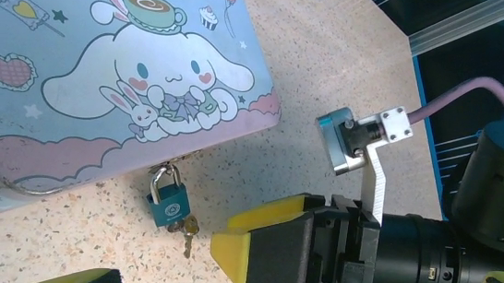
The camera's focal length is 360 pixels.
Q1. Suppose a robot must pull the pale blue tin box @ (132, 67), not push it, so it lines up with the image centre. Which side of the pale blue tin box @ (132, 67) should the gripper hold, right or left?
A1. Right.

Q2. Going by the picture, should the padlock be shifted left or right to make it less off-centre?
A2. Right.

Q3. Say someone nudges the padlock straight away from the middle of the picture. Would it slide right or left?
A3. Left.

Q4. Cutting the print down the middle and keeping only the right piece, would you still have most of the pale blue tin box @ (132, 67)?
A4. No.

